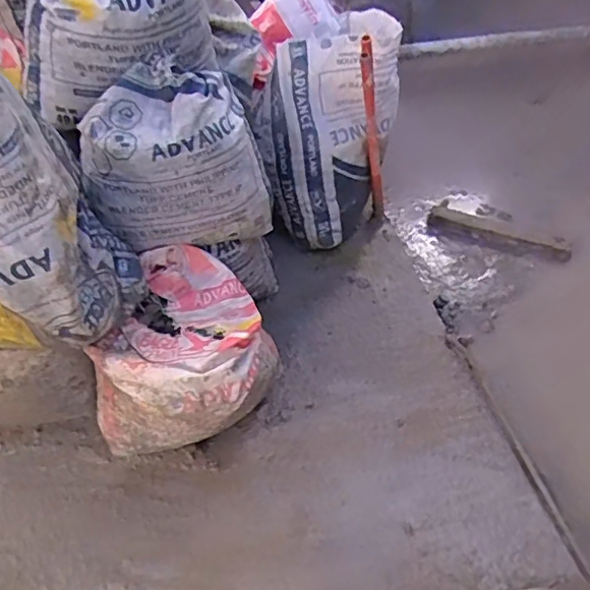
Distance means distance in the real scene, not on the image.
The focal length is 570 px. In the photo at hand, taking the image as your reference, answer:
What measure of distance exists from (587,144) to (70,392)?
1.63 meters

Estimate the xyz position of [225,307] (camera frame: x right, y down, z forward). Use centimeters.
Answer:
(-12.8, 2.3, 104.1)

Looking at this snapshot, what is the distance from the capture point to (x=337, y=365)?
3.928ft

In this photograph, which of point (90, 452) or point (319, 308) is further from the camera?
point (319, 308)

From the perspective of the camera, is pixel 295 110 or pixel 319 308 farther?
pixel 319 308

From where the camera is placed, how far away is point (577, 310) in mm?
1368

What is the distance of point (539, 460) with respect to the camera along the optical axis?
1.11 meters

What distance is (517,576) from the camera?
3.085 feet

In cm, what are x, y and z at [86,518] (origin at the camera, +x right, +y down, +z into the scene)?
(-36.7, 39.4, 99.0)

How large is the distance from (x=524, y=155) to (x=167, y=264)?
119.9 centimetres

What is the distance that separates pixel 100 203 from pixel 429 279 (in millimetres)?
795

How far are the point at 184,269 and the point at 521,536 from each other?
0.76 meters

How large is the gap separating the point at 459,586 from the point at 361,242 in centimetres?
79.2

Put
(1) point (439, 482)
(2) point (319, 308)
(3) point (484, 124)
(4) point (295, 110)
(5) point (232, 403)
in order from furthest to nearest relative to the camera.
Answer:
(3) point (484, 124) > (2) point (319, 308) > (4) point (295, 110) > (1) point (439, 482) > (5) point (232, 403)

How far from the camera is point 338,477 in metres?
1.04

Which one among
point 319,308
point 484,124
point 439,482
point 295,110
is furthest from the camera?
point 484,124

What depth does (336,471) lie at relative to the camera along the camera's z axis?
1.04 m

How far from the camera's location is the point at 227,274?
106.8cm

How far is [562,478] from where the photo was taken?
1.08 m

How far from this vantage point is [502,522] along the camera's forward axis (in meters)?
1.01

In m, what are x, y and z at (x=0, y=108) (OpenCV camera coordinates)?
(-0.359, -0.228, 0.691)

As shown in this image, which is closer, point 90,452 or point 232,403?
point 232,403

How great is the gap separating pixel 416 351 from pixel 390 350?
5.7cm
